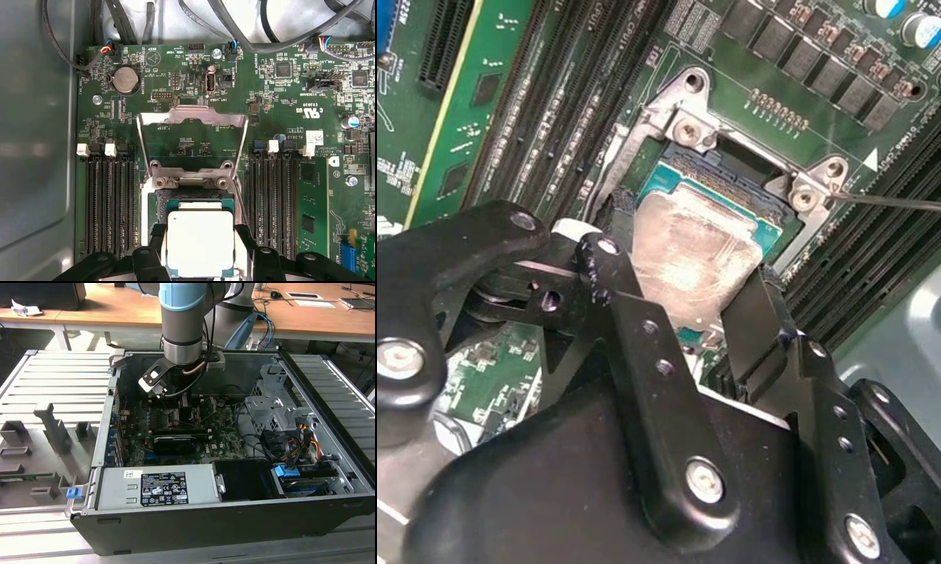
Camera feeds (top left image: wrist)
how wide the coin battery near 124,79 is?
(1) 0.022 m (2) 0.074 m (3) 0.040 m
1
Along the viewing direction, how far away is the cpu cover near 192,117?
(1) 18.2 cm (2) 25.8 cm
1
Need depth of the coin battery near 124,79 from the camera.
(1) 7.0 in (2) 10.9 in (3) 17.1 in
1
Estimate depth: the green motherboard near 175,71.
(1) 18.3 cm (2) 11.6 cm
1
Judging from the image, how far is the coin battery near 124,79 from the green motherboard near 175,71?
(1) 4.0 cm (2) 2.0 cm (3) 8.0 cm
1
